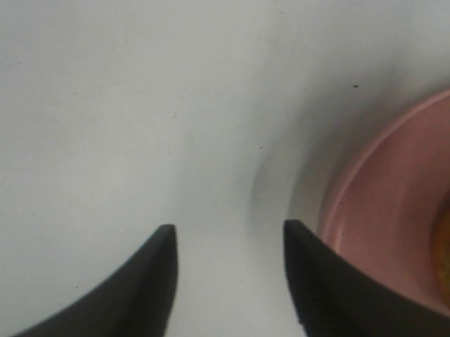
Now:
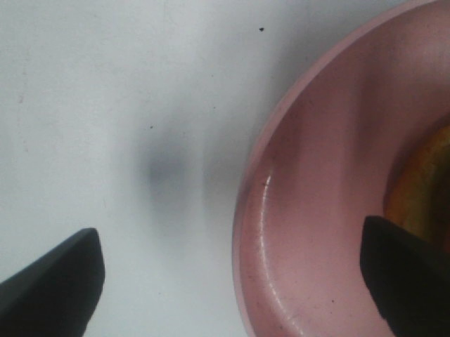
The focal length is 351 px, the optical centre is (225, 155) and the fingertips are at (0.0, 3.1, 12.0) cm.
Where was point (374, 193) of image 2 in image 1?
[422, 228]
